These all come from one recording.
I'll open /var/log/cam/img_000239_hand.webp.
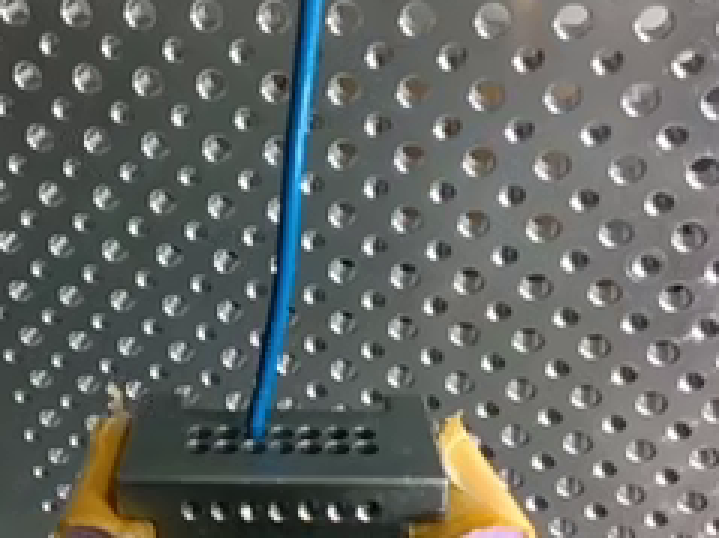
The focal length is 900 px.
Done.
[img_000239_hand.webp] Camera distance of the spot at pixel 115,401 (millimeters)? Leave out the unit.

340

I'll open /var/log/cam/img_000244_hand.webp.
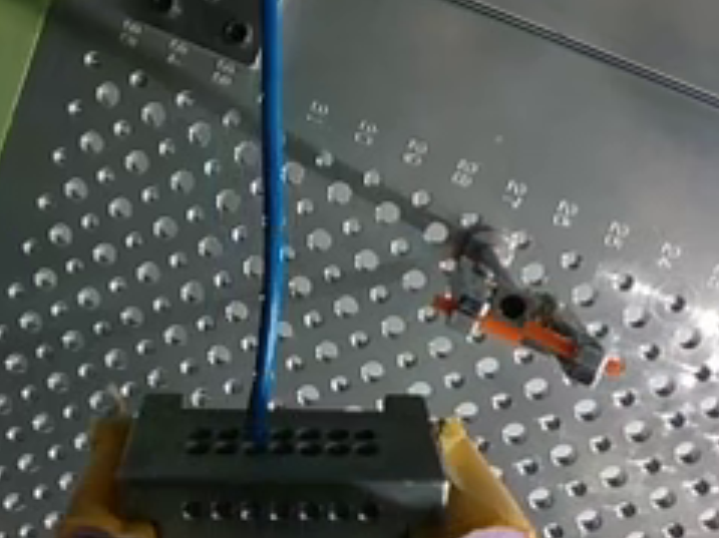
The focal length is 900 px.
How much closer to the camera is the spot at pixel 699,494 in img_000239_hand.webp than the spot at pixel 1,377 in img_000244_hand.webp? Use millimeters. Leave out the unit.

52

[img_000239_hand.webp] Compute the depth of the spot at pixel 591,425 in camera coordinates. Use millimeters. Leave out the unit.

313

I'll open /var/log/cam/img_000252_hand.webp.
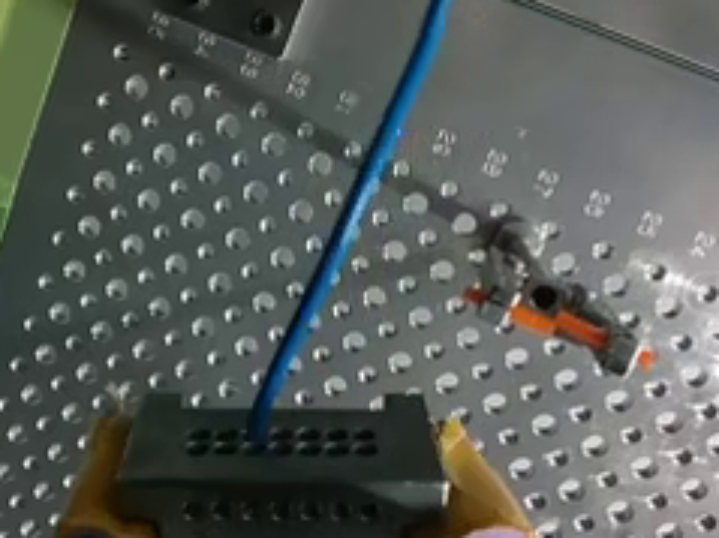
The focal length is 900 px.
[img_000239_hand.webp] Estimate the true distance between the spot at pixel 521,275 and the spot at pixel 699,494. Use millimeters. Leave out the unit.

106

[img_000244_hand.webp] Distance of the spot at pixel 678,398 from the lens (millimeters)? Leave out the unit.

355

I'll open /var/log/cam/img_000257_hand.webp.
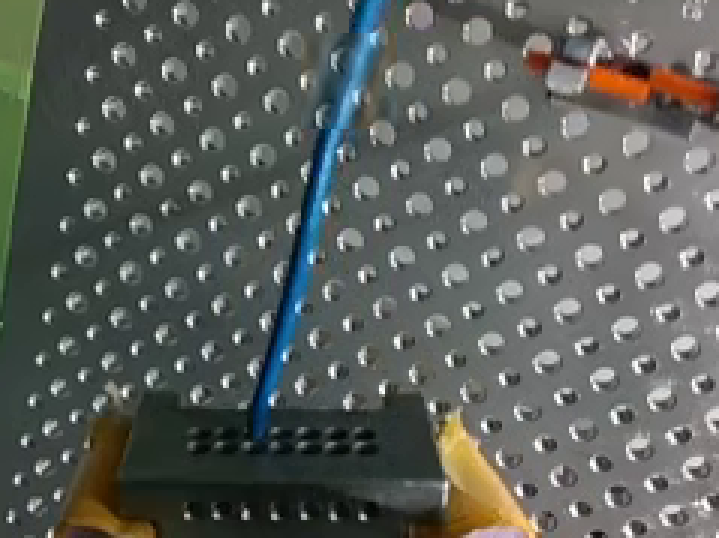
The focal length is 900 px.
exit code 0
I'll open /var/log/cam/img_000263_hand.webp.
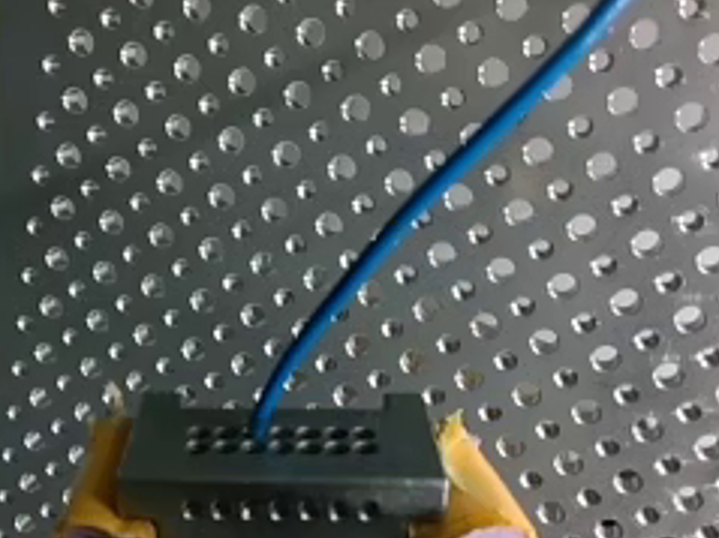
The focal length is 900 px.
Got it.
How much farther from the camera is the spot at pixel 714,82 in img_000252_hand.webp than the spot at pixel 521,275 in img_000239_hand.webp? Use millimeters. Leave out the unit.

50

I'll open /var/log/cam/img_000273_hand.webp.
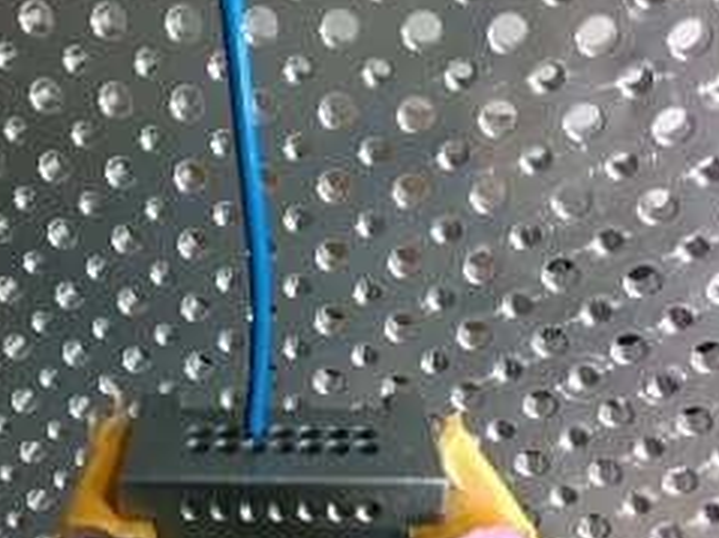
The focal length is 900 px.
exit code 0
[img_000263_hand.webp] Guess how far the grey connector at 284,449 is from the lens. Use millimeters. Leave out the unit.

120

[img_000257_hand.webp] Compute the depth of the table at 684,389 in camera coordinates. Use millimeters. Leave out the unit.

324

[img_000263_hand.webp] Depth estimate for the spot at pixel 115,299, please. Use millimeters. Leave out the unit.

337

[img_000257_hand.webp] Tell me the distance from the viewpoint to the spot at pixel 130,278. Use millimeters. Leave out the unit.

353

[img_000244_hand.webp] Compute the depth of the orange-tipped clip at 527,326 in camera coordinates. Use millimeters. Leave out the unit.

198

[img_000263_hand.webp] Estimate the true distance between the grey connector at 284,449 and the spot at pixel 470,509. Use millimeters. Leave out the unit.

26

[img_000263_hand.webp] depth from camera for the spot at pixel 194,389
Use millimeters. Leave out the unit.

341

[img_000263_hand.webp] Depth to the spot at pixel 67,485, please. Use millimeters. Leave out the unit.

362

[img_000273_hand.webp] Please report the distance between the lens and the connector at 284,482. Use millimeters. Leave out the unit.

112

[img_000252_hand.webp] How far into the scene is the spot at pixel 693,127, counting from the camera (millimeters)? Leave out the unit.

340

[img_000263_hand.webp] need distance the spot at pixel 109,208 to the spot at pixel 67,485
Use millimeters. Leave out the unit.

120

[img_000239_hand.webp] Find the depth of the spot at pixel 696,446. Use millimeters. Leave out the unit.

310

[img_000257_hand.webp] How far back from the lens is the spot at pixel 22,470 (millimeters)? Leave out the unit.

383

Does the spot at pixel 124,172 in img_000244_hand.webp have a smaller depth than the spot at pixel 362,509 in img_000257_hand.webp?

No

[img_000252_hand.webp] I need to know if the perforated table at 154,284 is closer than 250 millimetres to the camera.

No

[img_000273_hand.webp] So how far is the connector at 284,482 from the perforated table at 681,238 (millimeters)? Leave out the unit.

159

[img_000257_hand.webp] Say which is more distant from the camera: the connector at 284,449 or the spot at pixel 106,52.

spot at pixel 106,52

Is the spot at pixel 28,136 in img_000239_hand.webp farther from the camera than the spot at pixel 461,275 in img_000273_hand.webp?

Yes

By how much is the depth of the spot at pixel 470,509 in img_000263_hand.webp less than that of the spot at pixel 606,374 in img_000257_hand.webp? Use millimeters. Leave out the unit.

213

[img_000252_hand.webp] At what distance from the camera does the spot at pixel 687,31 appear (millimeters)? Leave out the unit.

336

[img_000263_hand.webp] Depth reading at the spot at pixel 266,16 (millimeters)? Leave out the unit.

302

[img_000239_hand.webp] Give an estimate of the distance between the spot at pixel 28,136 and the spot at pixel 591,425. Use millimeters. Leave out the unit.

210

